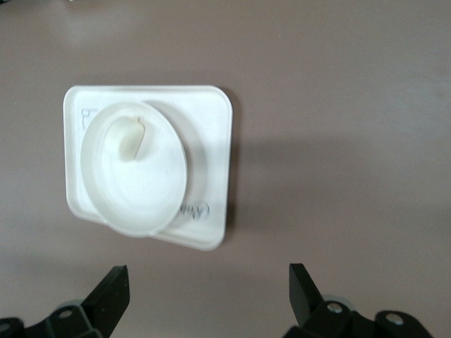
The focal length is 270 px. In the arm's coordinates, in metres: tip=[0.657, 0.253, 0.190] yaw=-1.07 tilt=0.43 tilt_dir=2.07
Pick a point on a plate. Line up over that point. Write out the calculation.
Plate: at (141, 191)
Spot straight below the gripper: (281, 201)
Error right in the picture ≈ -0.212 m
Error up in the picture ≈ 0.000 m
Picture right, in the arm's axes = (cos(yaw), sin(yaw)) = (cos(-1.07), sin(-1.07)) = (0.480, -0.877)
Picture up, in the arm's axes = (-sin(yaw), cos(yaw)) = (0.877, 0.480)
Move = error right · picture right + error up · picture up = -0.212 · (0.480, -0.877) + 0.000 · (0.877, 0.480) = (-0.102, 0.186) m
Target = tip + move = (0.657, 0.253) + (-0.102, 0.186) = (0.555, 0.439) m
Distance to move = √((-0.102)² + 0.186²) = 0.212 m
Lined up to begin with (within 0.02 m)? 0.212 ≥ 0.02, so no
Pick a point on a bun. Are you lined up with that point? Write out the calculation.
Bun: at (128, 137)
Spot straight below the gripper: (281, 201)
Error right in the picture ≈ -0.202 m
Error up in the picture ≈ 0.081 m
Picture right, in the arm's axes = (cos(yaw), sin(yaw)) = (cos(-1.07), sin(-1.07)) = (0.480, -0.877)
Picture up, in the arm's axes = (-sin(yaw), cos(yaw)) = (0.877, 0.480)
Move = error right · picture right + error up · picture up = -0.202 · (0.480, -0.877) + 0.081 · (0.877, 0.480) = (-0.026, 0.216) m
Target = tip + move = (0.657, 0.253) + (-0.026, 0.216) = (0.631, 0.469) m
Distance to move = √((-0.026)² + 0.216²) = 0.218 m
Lined up (within 0.02 m)? 0.218 ≥ 0.02, so no
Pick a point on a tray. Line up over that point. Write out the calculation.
Tray: at (208, 127)
Spot straight below the gripper: (281, 201)
Error right in the picture ≈ -0.096 m
Error up in the picture ≈ 0.093 m
Picture right, in the arm's axes = (cos(yaw), sin(yaw)) = (cos(-1.07), sin(-1.07)) = (0.480, -0.877)
Picture up, in the arm's axes = (-sin(yaw), cos(yaw)) = (0.877, 0.480)
Move = error right · picture right + error up · picture up = -0.096 · (0.480, -0.877) + 0.093 · (0.877, 0.480) = (0.035, 0.129) m
Target = tip + move = (0.657, 0.253) + (0.035, 0.129) = (0.692, 0.382) m
Distance to move = √(0.035² + 0.129²) = 0.134 m
Lined up to begin with (within 0.02 m)? 0.134 ≥ 0.02, so no
